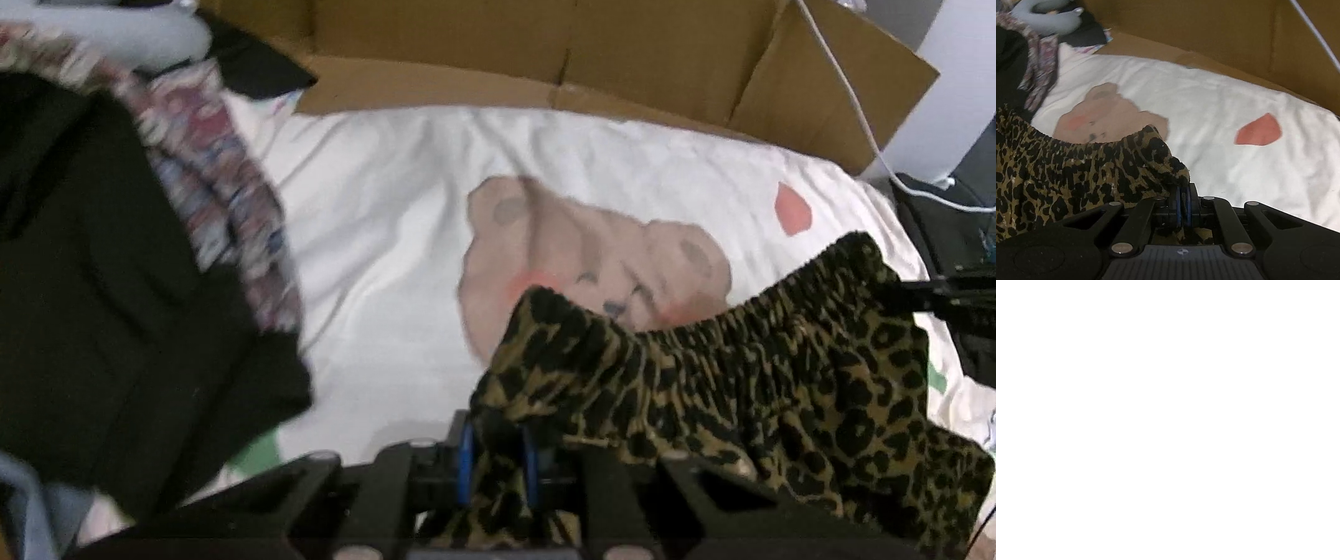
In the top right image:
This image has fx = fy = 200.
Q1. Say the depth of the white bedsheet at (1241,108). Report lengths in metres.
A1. It's roughly 0.304 m from the lens.

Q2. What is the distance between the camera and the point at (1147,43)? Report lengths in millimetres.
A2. Roughly 520 mm from the viewpoint.

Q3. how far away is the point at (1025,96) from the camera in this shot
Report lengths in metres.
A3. The depth is 0.383 m.

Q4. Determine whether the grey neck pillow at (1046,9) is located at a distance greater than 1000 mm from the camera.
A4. no

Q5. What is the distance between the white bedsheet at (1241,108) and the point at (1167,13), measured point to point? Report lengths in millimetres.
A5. About 307 mm.

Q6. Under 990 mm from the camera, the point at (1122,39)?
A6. yes

